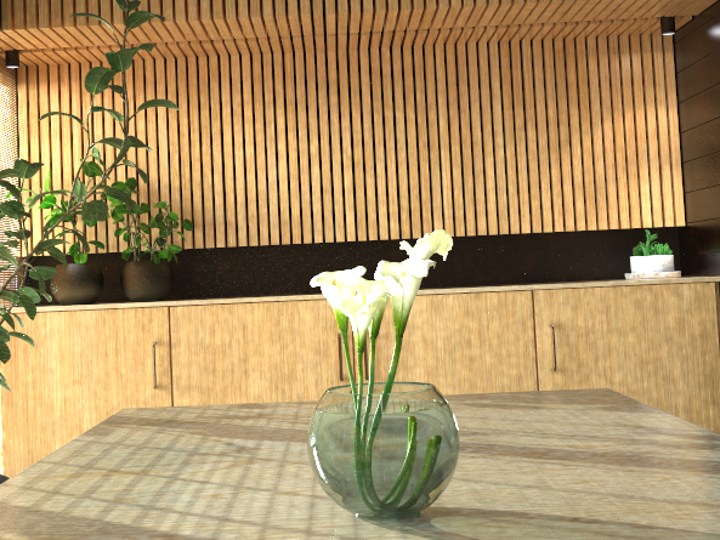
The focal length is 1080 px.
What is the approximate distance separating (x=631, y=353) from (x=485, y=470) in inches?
199

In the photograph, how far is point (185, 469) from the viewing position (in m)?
2.69

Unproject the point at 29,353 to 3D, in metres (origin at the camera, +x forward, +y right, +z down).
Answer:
(7.25, -2.24, 0.57)

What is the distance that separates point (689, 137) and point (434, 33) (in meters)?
1.98

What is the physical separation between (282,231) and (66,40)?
6.71 ft

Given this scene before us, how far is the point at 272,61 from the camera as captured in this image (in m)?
8.10

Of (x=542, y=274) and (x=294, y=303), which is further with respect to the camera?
(x=542, y=274)

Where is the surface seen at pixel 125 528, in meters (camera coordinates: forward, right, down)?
(2.06, -0.45, 0.49)

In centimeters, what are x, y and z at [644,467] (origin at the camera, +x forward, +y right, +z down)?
(248, 64, 44)

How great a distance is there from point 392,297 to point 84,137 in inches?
246

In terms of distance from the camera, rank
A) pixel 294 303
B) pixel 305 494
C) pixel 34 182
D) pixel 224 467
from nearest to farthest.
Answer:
pixel 305 494 → pixel 224 467 → pixel 294 303 → pixel 34 182

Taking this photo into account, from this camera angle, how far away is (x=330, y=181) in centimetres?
811

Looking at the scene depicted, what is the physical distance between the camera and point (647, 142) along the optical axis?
315 inches

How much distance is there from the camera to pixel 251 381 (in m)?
7.28

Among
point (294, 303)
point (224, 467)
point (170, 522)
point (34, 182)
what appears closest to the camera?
point (170, 522)

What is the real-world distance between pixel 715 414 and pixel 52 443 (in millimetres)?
4437

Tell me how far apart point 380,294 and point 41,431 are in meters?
5.76

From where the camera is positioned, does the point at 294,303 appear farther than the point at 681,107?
No

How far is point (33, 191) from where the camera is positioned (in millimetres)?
7857

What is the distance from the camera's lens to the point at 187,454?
291cm

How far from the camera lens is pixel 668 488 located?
225 cm

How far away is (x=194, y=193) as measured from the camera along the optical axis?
25.9 feet

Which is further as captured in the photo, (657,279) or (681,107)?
(681,107)
